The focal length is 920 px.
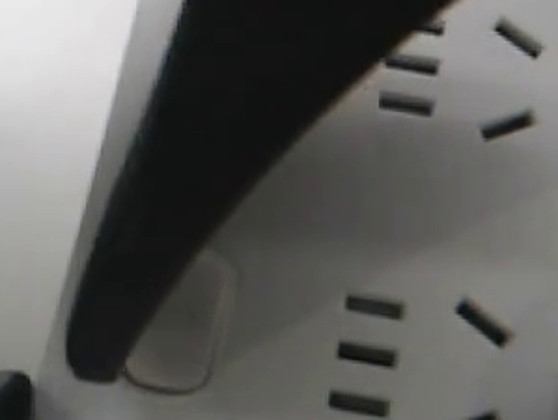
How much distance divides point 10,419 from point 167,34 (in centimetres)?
5.5

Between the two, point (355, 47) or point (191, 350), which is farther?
point (191, 350)

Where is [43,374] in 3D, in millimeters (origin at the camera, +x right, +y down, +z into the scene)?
(-29, 20, 113)

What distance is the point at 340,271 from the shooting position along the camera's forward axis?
0.117 meters

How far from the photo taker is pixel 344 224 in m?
0.119

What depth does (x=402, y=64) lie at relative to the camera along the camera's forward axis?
0.416ft

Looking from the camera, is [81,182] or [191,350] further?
[81,182]

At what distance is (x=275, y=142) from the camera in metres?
0.069

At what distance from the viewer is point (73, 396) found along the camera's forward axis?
112 millimetres

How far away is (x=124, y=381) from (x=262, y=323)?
1.8 centimetres

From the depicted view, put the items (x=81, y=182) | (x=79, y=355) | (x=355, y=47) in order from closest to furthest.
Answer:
(x=355, y=47), (x=79, y=355), (x=81, y=182)

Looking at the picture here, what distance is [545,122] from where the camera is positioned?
0.408 ft

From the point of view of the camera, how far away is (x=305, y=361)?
0.113 metres

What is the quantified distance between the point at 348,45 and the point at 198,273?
0.199 ft

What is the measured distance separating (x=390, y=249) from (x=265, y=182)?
0.061 feet

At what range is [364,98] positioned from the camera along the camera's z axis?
125 mm

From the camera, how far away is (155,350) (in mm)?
114

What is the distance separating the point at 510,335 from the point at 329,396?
0.024 metres

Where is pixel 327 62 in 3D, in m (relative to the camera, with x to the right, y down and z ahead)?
(0.003, -0.010, 0.062)

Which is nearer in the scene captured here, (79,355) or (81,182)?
(79,355)

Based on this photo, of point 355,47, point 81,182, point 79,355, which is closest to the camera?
point 355,47

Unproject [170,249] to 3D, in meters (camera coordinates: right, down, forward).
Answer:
(-0.010, 0.003, 0.082)

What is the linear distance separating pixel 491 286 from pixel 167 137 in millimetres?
60
